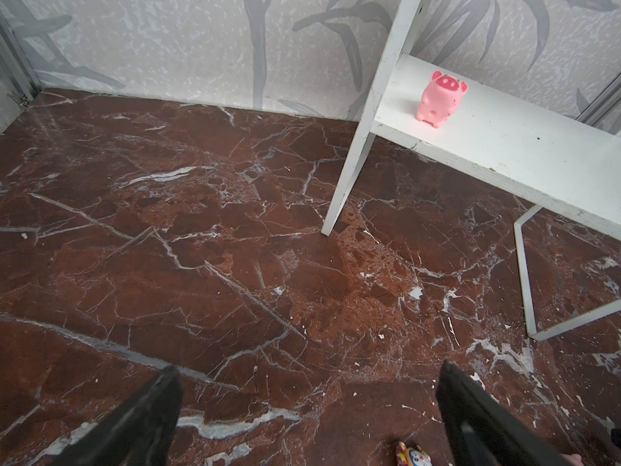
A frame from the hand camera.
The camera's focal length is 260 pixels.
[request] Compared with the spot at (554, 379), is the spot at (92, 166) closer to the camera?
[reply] No.
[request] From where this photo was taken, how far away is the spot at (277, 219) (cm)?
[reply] Roughly 36.1cm from the viewpoint.
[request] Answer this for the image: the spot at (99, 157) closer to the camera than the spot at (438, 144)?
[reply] No.
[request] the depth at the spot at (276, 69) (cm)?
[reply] That's 49.9cm.
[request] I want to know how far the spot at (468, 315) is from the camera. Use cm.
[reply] Maybe 32.9cm.
